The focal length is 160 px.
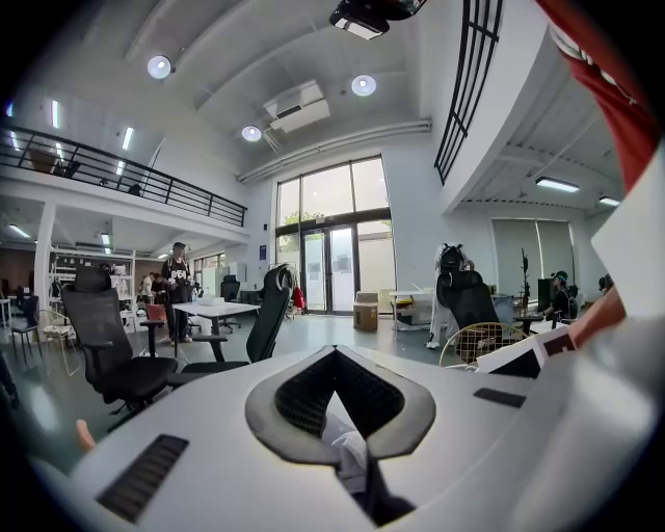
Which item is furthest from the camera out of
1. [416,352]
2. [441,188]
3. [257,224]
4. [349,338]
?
[257,224]

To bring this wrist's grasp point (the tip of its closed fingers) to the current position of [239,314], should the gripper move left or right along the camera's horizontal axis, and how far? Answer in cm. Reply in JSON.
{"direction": "left", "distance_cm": 98.0}

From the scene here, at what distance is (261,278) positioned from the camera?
14.655 ft

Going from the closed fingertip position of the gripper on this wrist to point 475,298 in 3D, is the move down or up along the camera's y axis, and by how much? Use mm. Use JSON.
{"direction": "down", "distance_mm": 193}

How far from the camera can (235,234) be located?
4.343 m

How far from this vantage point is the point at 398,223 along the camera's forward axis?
10.932ft

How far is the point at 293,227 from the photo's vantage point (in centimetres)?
441.8

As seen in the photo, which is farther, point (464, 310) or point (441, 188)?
point (441, 188)

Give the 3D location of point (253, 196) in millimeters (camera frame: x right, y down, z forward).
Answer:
(-2673, -2452, 4735)

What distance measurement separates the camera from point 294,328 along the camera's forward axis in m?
3.053

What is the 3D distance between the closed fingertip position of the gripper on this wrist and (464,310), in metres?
1.389

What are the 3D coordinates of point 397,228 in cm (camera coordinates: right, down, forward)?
(148.9, -92.6, 334.1)

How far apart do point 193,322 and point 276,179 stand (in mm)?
4684

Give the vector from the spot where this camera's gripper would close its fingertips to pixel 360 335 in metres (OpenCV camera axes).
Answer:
(0.490, 1.116, 2.506)

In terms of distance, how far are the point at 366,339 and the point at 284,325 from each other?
1793 millimetres

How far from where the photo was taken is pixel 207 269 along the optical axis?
5.570 meters

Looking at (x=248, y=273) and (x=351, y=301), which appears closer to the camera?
(x=351, y=301)

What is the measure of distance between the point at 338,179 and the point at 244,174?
10.741ft

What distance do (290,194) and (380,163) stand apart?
2.818 meters

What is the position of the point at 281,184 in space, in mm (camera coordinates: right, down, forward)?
(-1677, -2806, 4701)

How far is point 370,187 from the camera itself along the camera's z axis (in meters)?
3.761

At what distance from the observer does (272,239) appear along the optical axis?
449.0cm

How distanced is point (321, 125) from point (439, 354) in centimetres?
597.2

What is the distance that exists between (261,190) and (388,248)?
4.367 m

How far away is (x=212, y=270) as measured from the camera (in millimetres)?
5418

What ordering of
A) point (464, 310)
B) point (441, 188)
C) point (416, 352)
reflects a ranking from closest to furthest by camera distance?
point (464, 310), point (416, 352), point (441, 188)

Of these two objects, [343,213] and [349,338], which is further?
[343,213]
